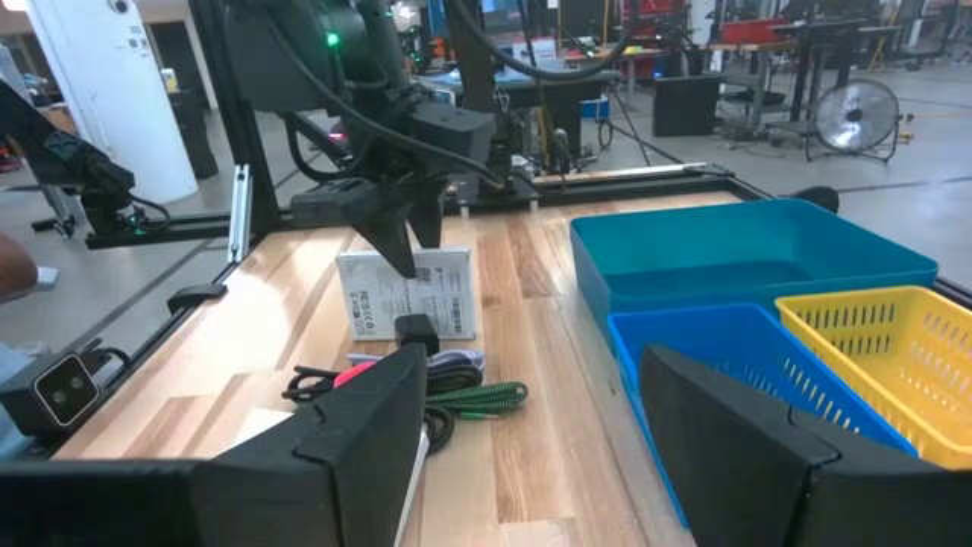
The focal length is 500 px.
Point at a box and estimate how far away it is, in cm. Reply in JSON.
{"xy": [386, 297], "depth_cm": 44.5}
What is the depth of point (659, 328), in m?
0.361
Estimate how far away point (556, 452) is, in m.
0.325
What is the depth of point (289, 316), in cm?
51.9
